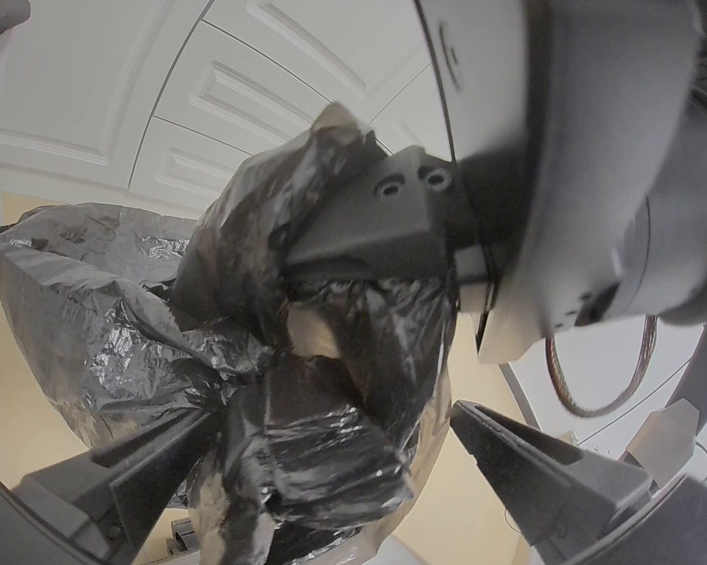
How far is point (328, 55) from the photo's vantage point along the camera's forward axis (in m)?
0.36

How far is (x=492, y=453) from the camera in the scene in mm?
67

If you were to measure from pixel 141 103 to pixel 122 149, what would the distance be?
0.10 metres

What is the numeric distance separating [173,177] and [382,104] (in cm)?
48.4

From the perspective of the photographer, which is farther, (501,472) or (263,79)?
(263,79)

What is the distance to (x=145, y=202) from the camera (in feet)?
1.46

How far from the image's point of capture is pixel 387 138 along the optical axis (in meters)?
0.58

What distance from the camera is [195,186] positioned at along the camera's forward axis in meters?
0.48

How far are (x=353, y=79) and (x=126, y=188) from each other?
1.720 ft

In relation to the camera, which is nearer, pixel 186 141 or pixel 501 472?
pixel 501 472

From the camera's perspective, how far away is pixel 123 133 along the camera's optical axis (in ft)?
1.00

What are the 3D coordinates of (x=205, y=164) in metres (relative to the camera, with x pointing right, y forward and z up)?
(-0.306, 0.446, 0.249)

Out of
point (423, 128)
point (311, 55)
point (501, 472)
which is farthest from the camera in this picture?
point (423, 128)

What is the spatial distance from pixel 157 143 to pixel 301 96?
29.1 cm

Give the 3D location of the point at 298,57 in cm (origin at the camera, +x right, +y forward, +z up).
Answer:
(-8.9, 34.6, 39.6)

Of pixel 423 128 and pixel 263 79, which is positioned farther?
pixel 423 128

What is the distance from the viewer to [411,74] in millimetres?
448

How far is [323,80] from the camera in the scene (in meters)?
0.40

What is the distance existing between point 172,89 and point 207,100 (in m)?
0.07

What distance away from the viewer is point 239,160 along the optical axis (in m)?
0.48

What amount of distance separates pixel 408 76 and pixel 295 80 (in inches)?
9.80

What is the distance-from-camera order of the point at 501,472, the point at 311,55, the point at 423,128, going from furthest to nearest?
the point at 423,128
the point at 311,55
the point at 501,472

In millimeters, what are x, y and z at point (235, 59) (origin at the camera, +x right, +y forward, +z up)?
(-188, 305, 371)
